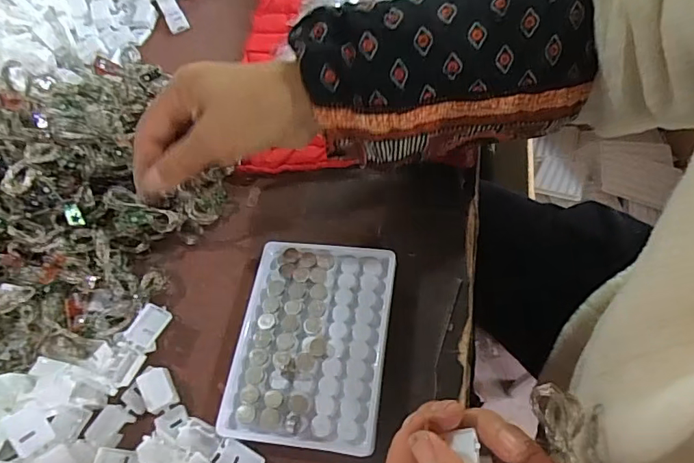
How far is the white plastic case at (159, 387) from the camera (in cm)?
31.7
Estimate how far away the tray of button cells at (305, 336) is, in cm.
31.8
